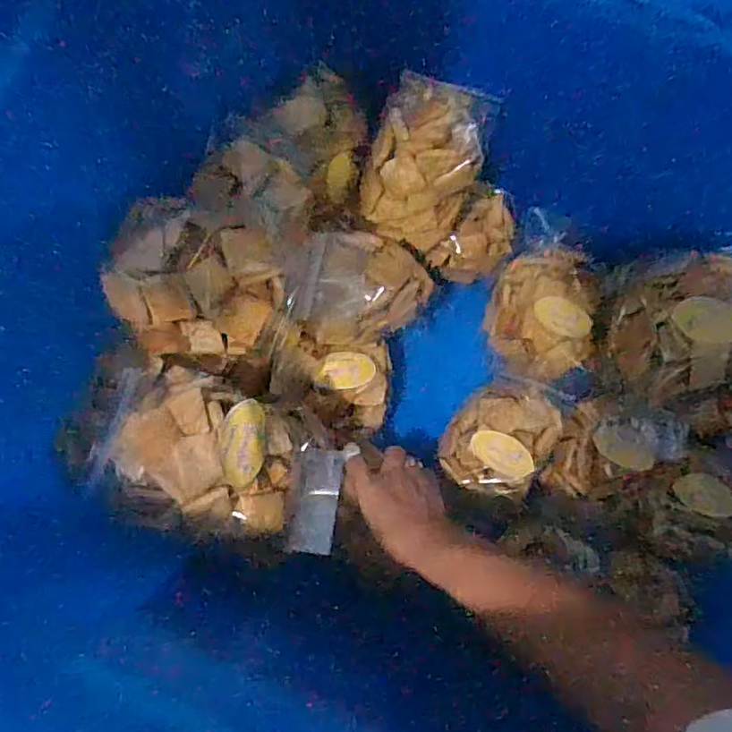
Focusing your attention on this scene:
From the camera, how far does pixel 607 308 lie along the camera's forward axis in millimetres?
611

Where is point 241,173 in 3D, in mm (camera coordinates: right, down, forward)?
(-105, -162, 502)

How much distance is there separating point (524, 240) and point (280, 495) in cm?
38.1

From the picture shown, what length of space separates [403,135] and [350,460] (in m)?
0.297

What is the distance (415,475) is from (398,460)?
2.5cm

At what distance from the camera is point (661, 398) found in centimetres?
59.1

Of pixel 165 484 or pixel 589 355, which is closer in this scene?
pixel 165 484

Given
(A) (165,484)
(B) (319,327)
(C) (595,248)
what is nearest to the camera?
(A) (165,484)

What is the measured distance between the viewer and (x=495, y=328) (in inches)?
26.18

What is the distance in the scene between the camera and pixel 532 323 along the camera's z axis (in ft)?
2.102

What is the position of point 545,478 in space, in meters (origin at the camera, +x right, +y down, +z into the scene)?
(0.189, 0.118, 0.629)

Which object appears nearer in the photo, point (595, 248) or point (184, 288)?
point (184, 288)

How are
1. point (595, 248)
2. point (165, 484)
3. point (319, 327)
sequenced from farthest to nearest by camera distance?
point (595, 248) → point (319, 327) → point (165, 484)

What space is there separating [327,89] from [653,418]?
17.79 inches

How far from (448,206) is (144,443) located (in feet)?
1.160

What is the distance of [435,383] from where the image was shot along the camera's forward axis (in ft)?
2.251

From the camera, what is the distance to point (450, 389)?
69.5cm

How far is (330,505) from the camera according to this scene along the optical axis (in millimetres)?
502

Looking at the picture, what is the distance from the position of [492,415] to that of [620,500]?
0.158 metres

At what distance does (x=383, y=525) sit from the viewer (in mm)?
512

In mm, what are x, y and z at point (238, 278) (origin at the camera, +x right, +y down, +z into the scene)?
(-92, -63, 429)

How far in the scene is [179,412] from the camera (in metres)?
0.419

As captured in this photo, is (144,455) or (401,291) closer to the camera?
(144,455)
